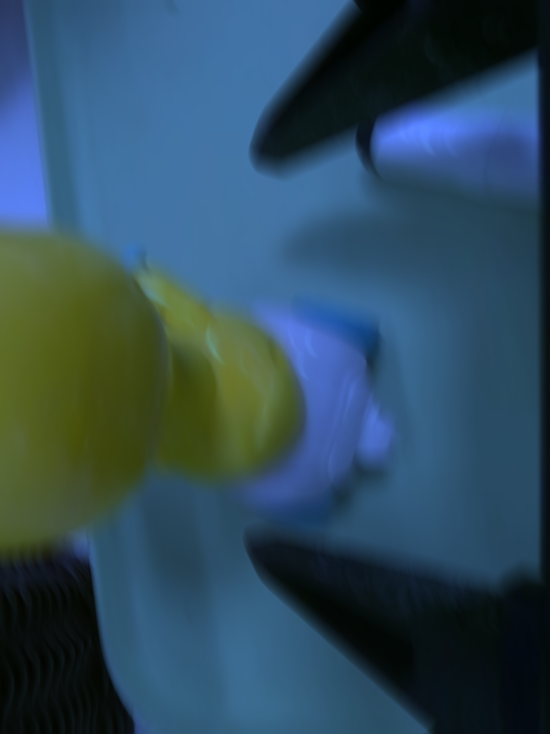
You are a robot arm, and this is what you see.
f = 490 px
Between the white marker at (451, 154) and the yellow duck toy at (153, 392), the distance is ten centimetres.
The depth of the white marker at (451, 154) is twelve centimetres.
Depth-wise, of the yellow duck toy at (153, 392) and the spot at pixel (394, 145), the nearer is the yellow duck toy at (153, 392).
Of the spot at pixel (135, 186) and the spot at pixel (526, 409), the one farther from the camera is the spot at pixel (135, 186).
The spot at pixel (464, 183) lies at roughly thirteen centimetres from the camera.
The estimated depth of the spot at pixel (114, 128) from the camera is twenty centimetres.
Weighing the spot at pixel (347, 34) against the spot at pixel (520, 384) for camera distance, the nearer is the spot at pixel (347, 34).
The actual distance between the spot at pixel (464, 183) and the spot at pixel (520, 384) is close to five centimetres.
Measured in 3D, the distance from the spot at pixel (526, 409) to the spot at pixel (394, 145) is eight centimetres.
